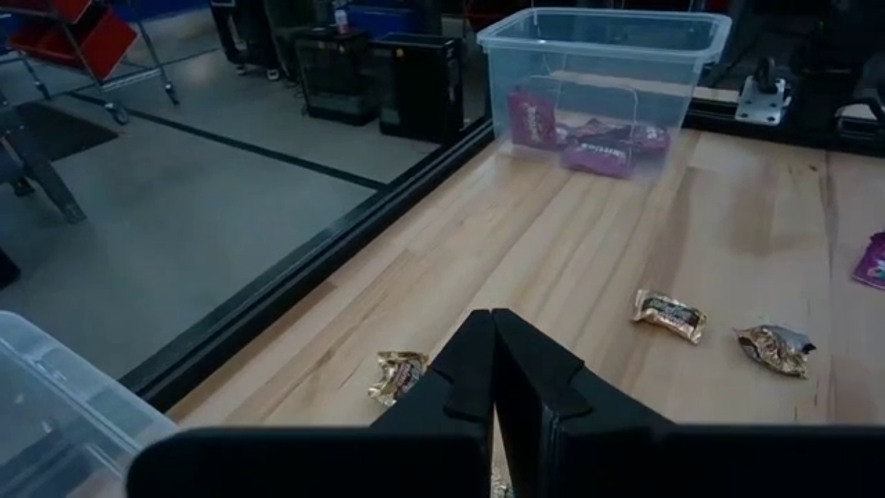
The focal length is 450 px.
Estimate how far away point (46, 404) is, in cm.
18.5
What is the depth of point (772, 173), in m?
0.515
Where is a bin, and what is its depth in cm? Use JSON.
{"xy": [595, 68], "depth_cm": 46.2}
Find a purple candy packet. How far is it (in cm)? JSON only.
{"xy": [603, 159], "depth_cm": 52.6}
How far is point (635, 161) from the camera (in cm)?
51.1
